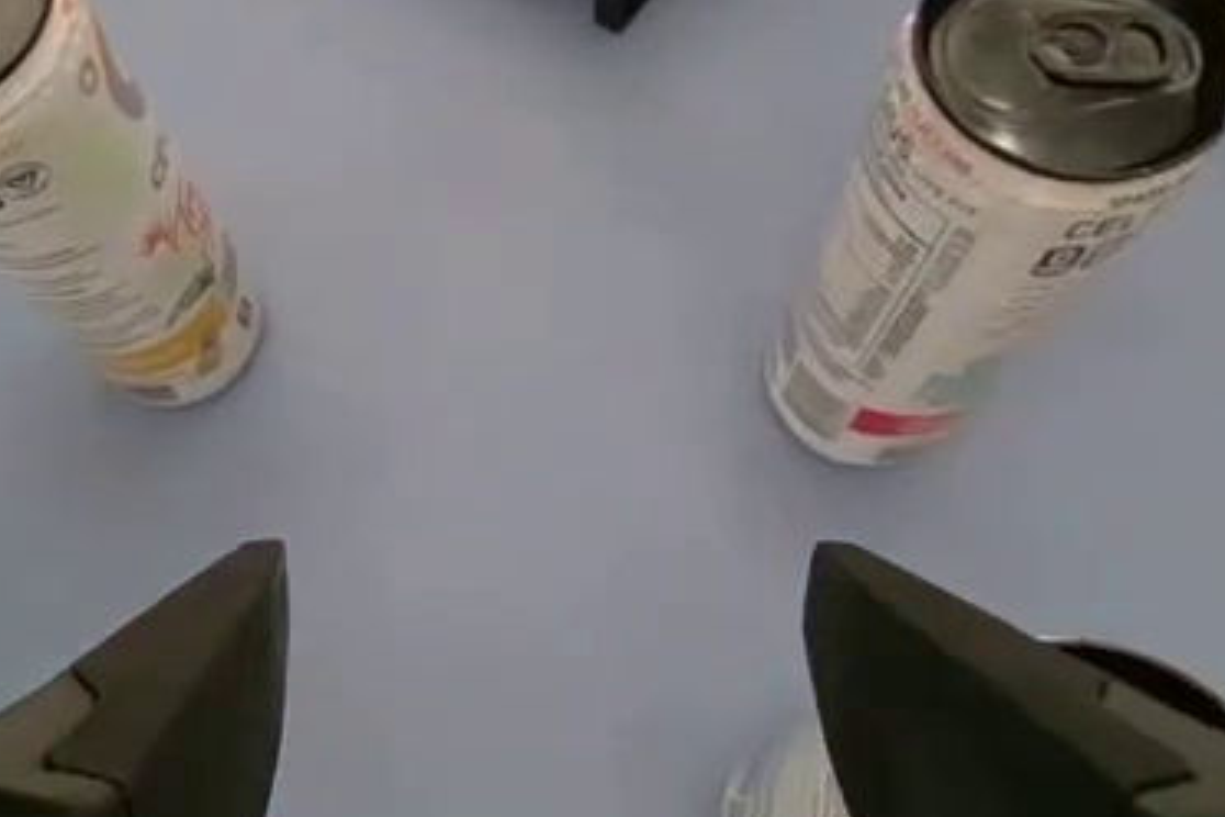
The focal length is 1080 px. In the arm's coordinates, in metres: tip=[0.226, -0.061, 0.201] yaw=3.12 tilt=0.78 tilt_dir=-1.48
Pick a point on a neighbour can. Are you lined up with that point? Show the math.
Neighbour can: pixel (1052, 120)
Spot straight below the gripper: (580, 770)
Offset right in the image: about 0.084 m
Offset up in the image: about 0.089 m
Image right, in the arm's axes = (cos(yaw), sin(yaw)) = (cos(3.12), sin(3.12)) = (-1.000, 0.022)
Image up, in the arm's axes = (-sin(yaw), cos(yaw)) = (-0.022, -1.000)
Move = offset right * image right + offset up * image up = 0.084 * (-1.000, 0.022) + 0.089 * (-0.022, -1.000) = (-0.086, -0.087) m
Target = tip + move = (0.226, -0.061) + (-0.086, -0.087) = (0.140, -0.148) m
Distance to move = sqrt((-0.086)^2 + (-0.087)^2) = 0.122 m
Lined up (within 0.02 m)? 0.122 >= 0.02, so no
